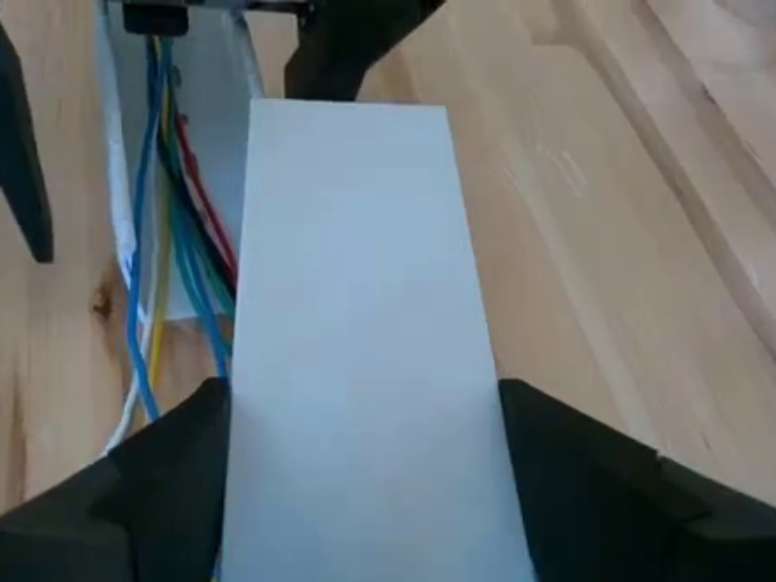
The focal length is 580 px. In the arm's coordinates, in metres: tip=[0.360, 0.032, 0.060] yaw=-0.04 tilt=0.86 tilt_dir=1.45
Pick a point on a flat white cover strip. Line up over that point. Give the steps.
Flat white cover strip: at (354, 334)
Where the gripper would land: (368, 414)
Offset right in the image ≈ -0.005 m
Offset up in the image ≈ 0.010 m
Image right, in the arm's axes = (cos(yaw), sin(yaw)) = (cos(-0.04), sin(-0.04)) = (0.999, -0.040)
Image up, in the arm's axes = (-sin(yaw), cos(yaw)) = (0.040, 0.999)
Move = offset right × image right + offset up × image up = -0.005 × (0.999, -0.040) + 0.010 × (0.040, 0.999) = (-0.005, 0.010) m
New position = tip + move = (0.360, 0.032) + (-0.005, 0.010) = (0.355, 0.042) m
Distance to move = √((-0.005)² + 0.010²) = 0.011 m
Lined up before the move (within 0.02 m)? 0.011 < 0.02, so yes
